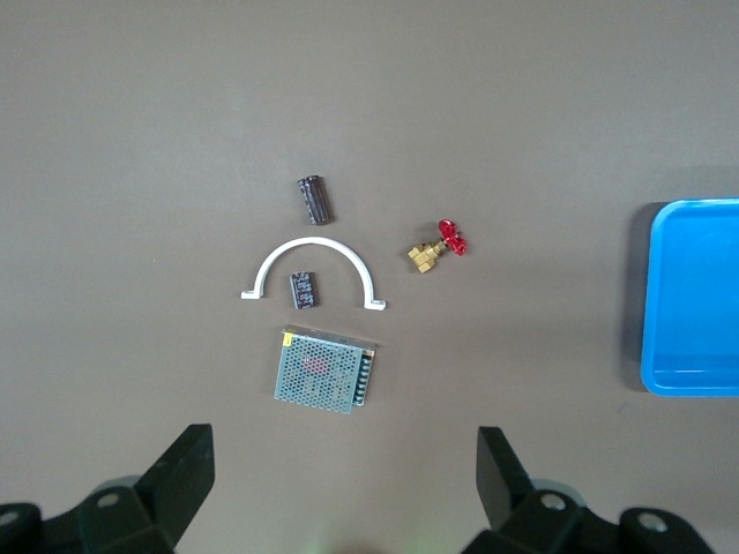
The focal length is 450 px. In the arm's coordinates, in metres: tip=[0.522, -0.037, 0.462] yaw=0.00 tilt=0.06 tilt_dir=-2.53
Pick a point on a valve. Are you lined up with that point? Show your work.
Valve: at (424, 254)
Spot straight below the gripper: (383, 284)
Error right in the picture ≈ 0.055 m
Error up in the picture ≈ 0.043 m
Picture right, in the arm's axes = (cos(yaw), sin(yaw)) = (cos(0.00), sin(0.00)) = (1.000, 0.000)
Picture up, in the arm's axes = (-sin(yaw), cos(yaw)) = (0.000, 1.000)
Move = error right · picture right + error up · picture up = 0.055 · (1.000, 0.000) + 0.043 · (0.000, 1.000) = (0.055, 0.043) m
Target = tip + move = (0.522, -0.037) + (0.055, 0.043) = (0.577, 0.006) m
Distance to move = √(0.055² + 0.043²) = 0.070 m
Lined up (within 0.02 m)? 0.070 ≥ 0.02, so no
